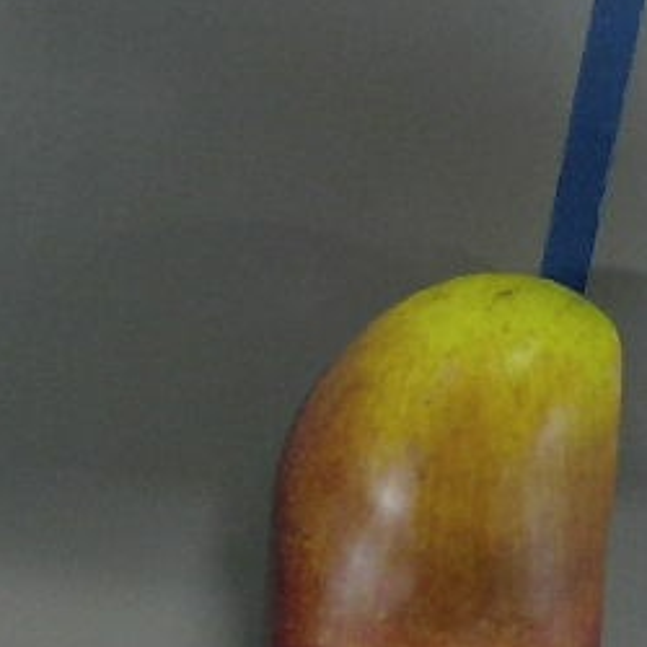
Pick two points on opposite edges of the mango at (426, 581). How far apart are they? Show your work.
True span ≈ 5.7 cm
Endpoints: (270, 567), (600, 597)
Span in pixels = sqrt((600 - 270)^2 + (597 - 567)^2) = 331 px
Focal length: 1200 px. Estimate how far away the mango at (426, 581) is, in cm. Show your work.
Distance from the camera = focal length * true span / span in pixels = 1200 * 5.7 / 331 = 20.7 cm
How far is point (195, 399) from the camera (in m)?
0.245
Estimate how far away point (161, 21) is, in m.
0.231
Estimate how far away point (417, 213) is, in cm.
23.7
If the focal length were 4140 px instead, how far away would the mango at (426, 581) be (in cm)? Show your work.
Distance from the camera = focal length * true span / span in pixels = 4140 * 5.7 / 331 = 71.3 cm
